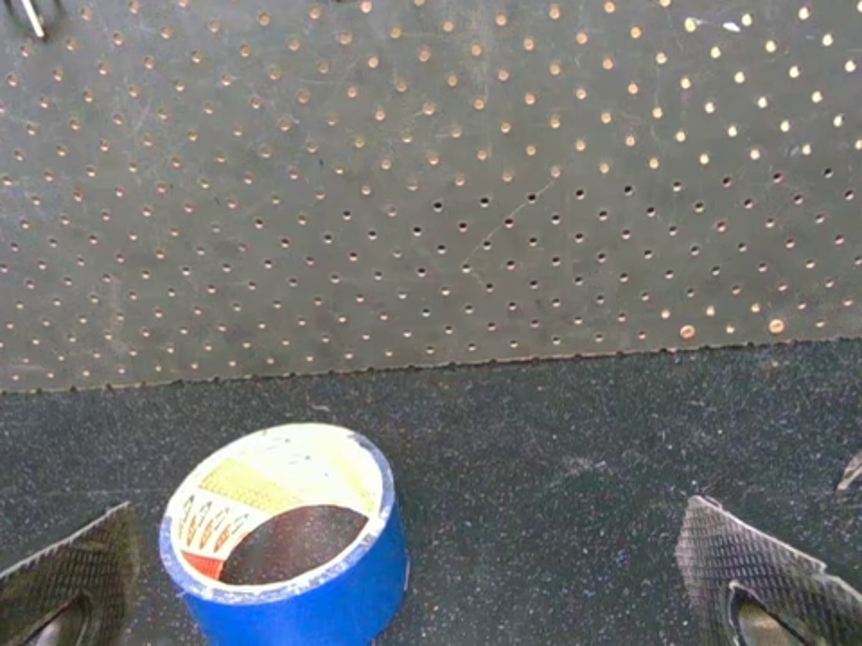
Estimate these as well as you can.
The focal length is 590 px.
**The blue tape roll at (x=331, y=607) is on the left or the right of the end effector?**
left

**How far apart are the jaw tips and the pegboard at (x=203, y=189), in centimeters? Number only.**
27.9

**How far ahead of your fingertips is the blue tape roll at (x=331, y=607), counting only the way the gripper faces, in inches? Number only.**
2.4

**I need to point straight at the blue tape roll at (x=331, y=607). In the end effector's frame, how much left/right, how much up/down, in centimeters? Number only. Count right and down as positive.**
[-2.9, 11.0]

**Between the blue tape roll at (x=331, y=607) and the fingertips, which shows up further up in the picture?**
the fingertips

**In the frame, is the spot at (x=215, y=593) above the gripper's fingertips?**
no

